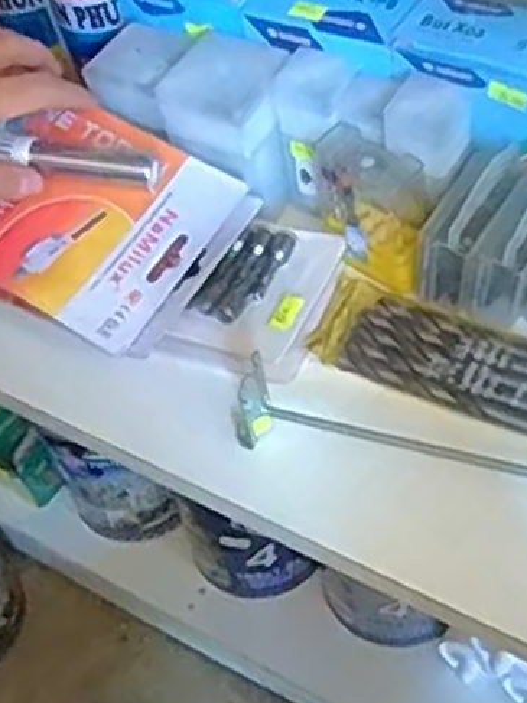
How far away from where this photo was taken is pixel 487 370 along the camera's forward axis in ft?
1.618

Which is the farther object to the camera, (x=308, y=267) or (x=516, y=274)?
(x=308, y=267)

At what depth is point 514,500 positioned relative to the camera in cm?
44.6

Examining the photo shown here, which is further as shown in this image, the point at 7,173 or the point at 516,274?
the point at 7,173

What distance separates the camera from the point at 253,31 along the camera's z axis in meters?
0.549

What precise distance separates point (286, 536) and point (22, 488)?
1.389ft

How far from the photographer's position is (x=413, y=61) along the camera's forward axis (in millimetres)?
503

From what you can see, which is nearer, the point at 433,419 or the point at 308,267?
the point at 433,419

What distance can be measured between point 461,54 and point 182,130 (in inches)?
6.16

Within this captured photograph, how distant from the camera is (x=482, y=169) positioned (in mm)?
499

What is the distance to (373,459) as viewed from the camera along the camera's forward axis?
18.92 inches

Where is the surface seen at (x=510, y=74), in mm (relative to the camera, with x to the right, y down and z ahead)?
(124, -139, 482)

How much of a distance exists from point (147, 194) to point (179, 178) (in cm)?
2.0

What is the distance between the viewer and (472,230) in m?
0.494

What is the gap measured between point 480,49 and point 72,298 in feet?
0.812

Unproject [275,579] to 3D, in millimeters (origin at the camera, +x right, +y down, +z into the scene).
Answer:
(9, 172, 756)

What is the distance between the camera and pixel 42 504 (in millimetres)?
846

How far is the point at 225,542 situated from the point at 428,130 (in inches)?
13.66

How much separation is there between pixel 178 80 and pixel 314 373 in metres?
0.179

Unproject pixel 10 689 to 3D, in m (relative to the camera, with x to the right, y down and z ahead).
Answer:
(-0.205, 0.275, 0.832)

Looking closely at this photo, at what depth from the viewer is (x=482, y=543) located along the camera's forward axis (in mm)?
444
